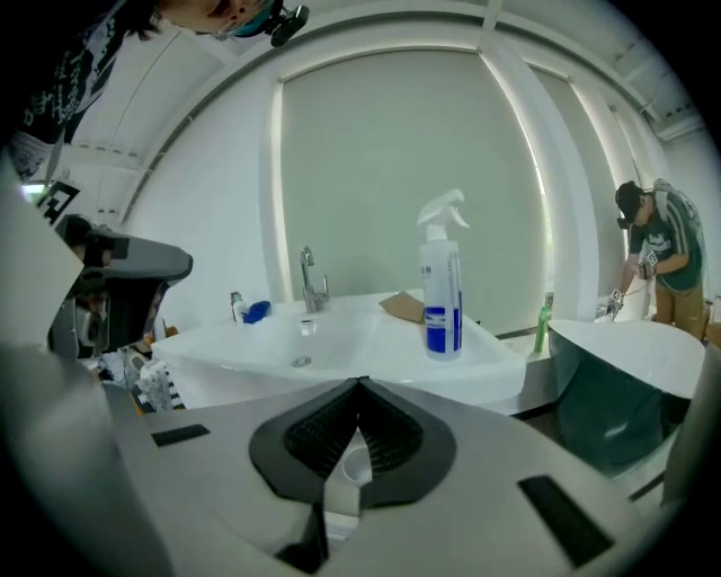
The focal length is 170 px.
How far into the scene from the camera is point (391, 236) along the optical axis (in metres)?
0.82

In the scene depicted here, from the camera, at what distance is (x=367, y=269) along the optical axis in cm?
87.0

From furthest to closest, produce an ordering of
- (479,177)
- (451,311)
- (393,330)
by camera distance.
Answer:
1. (479,177)
2. (393,330)
3. (451,311)

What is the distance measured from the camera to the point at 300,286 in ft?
3.13

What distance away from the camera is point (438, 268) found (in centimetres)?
22.8

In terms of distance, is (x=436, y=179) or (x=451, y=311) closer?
(x=451, y=311)

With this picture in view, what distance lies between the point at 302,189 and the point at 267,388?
1002 mm

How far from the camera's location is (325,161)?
812 mm

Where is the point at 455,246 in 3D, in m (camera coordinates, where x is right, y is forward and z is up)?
(0.138, 0.222, 0.070)

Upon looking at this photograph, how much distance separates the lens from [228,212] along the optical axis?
78.1cm

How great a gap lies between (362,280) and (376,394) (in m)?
0.81

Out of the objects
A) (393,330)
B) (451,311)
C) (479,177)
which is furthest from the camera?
(479,177)

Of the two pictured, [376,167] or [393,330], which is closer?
[393,330]

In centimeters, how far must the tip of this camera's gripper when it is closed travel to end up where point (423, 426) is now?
6.1

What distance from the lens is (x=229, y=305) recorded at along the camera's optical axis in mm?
871

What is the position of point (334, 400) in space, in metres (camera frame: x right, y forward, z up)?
(-0.014, 0.081, -0.056)

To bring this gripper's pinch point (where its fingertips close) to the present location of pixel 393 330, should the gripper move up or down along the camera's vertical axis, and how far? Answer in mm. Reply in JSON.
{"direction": "down", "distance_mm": 43}

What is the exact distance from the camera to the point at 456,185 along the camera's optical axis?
28.26 inches

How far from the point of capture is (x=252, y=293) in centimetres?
81.5

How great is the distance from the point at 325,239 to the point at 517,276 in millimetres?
1090

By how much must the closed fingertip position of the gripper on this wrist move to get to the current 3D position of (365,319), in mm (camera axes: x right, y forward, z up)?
(24, 463, -32)

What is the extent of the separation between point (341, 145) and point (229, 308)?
116.0 cm

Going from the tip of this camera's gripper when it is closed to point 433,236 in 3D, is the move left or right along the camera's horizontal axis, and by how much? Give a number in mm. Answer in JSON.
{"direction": "right", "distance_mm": 116}

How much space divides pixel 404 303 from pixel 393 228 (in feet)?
1.44

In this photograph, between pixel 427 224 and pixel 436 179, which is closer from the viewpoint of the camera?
pixel 427 224

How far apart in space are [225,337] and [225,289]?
49.7 cm

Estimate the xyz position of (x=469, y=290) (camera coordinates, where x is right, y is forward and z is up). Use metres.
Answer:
(0.568, 0.799, 0.022)
